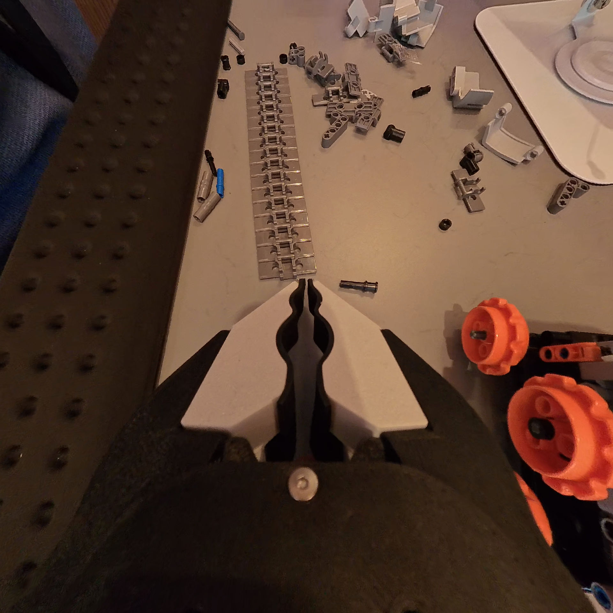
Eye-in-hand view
> Camera-to-spot at (12,560) range? Roughly is fine.
11 cm
> When you look at this photo, can you tell me which of the two, the spot at (120,359) or the spot at (414,223), is positioned farther away from the camera that took it?
the spot at (414,223)
> Distance of the spot at (348,429) from the lens? Roughly is fine.
7 cm
> What depth would a depth sensor at the camera report for the spot at (42,125)? Roughly is fine.
18 cm
